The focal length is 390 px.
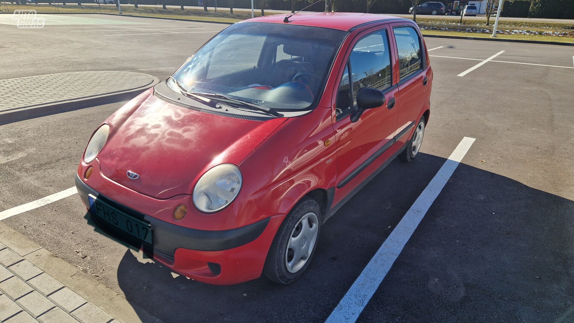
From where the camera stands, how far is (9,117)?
5.96 metres

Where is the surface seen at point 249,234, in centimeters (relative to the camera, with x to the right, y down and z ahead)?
(-23, 45, 239)

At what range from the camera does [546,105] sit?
8.23 metres

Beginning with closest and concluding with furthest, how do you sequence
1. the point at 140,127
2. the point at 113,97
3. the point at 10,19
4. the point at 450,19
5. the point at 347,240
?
the point at 140,127, the point at 347,240, the point at 113,97, the point at 10,19, the point at 450,19

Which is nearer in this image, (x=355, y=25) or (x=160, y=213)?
(x=160, y=213)

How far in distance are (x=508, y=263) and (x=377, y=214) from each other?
1.21m

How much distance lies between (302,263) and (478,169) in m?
3.22

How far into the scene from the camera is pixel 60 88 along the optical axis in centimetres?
762

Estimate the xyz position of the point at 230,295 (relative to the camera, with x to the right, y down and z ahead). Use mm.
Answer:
(-406, 969, 2805)

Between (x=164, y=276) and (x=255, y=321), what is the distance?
832 mm

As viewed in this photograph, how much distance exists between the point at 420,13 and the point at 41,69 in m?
41.5

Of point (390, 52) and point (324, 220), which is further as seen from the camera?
point (390, 52)

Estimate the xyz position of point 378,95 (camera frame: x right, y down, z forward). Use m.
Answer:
(0.73, -0.53, 3.11)

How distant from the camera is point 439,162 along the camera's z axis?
5.30m

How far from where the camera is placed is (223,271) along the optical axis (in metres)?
2.43

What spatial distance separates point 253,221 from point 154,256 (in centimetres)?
71

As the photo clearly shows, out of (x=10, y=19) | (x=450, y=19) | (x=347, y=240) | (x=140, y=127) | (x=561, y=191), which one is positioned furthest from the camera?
(x=450, y=19)

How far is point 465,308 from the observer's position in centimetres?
274

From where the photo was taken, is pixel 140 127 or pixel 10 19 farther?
pixel 10 19

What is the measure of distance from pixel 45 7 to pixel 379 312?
5667 centimetres

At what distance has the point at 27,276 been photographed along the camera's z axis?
2824 millimetres

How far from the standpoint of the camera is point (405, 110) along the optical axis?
14.1ft

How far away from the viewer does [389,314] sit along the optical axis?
2674 millimetres
